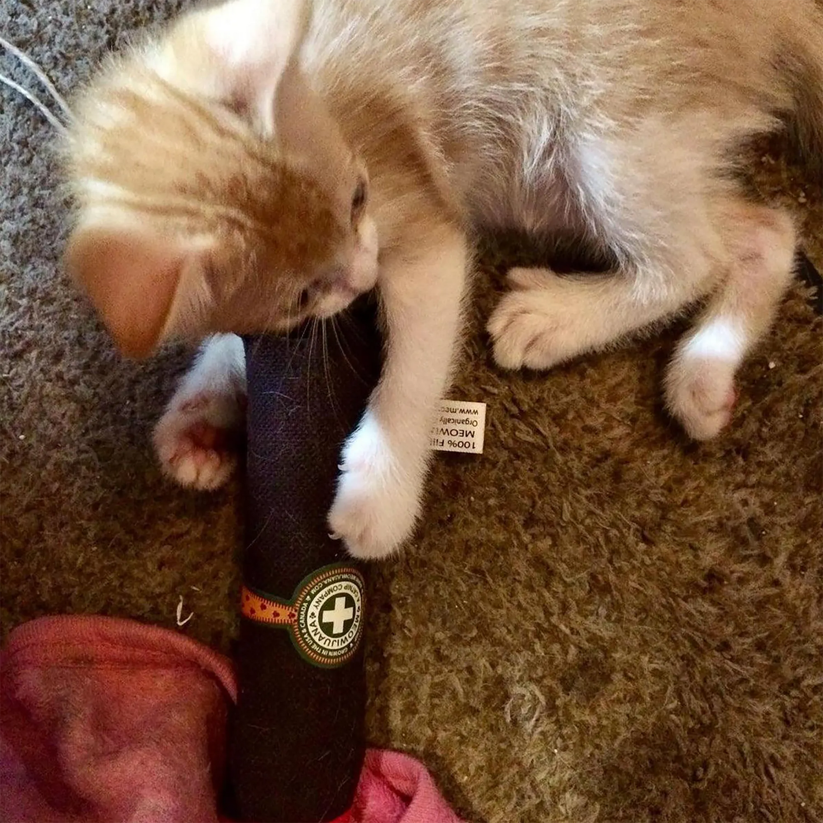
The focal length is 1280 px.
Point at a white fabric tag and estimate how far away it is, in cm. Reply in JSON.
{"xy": [459, 427], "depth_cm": 42.7}
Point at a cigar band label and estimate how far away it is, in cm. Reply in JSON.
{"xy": [316, 613], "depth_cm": 38.0}
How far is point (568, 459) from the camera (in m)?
0.429
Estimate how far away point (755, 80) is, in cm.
39.7
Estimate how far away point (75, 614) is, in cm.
41.8
